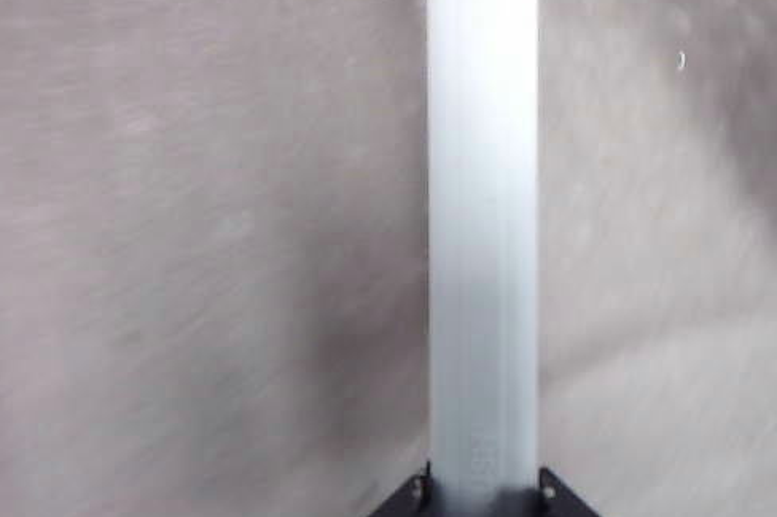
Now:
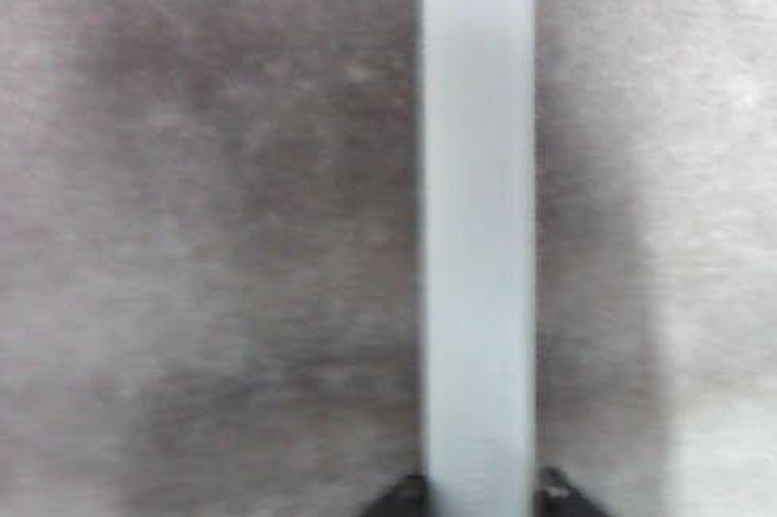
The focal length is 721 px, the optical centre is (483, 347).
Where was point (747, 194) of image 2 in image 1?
[594, 283]
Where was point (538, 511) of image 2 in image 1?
on the gripper
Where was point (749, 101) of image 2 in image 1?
[584, 246]
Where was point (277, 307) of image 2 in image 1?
[407, 371]
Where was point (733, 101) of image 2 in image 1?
[577, 248]
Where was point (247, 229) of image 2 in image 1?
[390, 345]
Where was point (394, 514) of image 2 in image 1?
on the gripper
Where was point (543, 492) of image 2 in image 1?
on the gripper
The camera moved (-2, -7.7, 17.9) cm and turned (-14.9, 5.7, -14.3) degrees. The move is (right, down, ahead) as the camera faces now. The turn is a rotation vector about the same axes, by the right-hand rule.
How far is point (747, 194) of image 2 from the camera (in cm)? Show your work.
In image 1: (594, 283)
Lens distortion: small
Corrected for the turn = (594, 283) rotated by (14.9, -5.7, 14.3) degrees = (563, 111)
Parallax in x = 563 - 747 = -184 px
Pixels from centre = 563 - 483 = 80 px
Depth = (focal length · move right - pixels from centre · move ahead) / parallax = (721 · (-2) - 80 · 17.9) / (-184) = (-1442 - 1432) / (-184) = -2874 / (-184) = 15.6 cm
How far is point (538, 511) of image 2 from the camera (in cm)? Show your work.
In image 1: it moves with the camera, so can't triangulate
Depth by eye ≈ 12.6 cm
